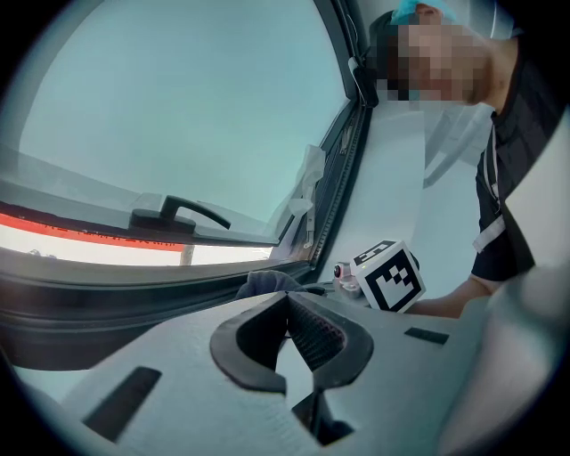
In this image, the depth of pixel [246, 313] is roughly 3 inches.
Between pixel [370, 285] and the cloth seen at [265, 284], the object deeper in the scene is the cloth seen at [265, 284].
As the crow flies, pixel [372, 210] to the cloth seen at [265, 284] is 18 inches.
The z-distance from the camera to pixel [372, 210] is 17 inches.
The depth at pixel [292, 102] is 12 inches.
As far as I can tell, pixel [232, 246] is 14 inches from the camera.
Relative to the camera, pixel [362, 112] sits at a depth of 18 inches.
